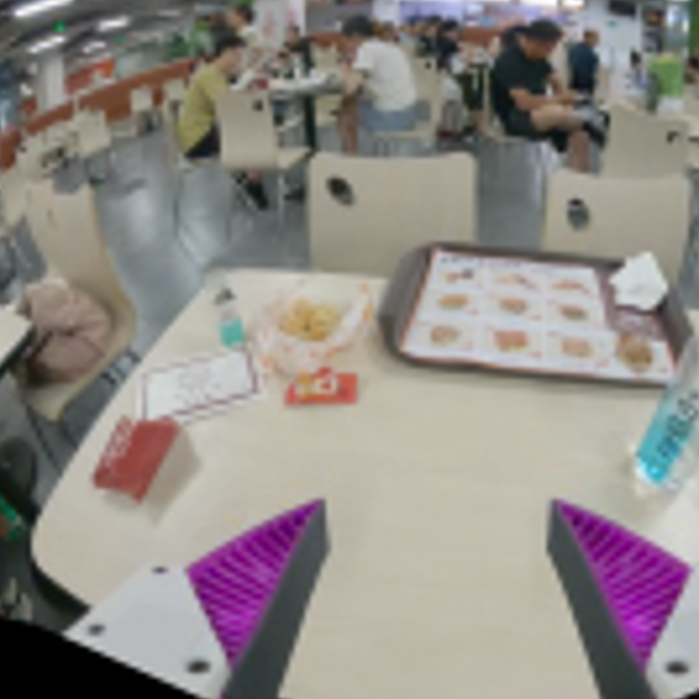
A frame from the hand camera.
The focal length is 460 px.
Which of the pale bench at column 407, row 491 and the blue tint at column 675, row 428 is at the greater distance from the camera?
=> pale bench
whether pixel column 470, row 512 is farther from the viewer than pixel column 207, row 564
(Y/N)
=> Y
What's the straight distance from the pale bench at column 407, row 491 over to the blue tint at column 675, row 428 (m)?
=> 0.256
Pixel column 507, row 338 to pixel column 470, row 512, how far (m)?
=> 0.258
What's the camera's distance to pixel column 454, row 391 (m)?
=> 0.526
When you look at this photo, can you tell me which of the two, pixel column 659, row 570 or pixel column 507, row 338, is positioned farther away from the camera that took it?
=> pixel column 507, row 338
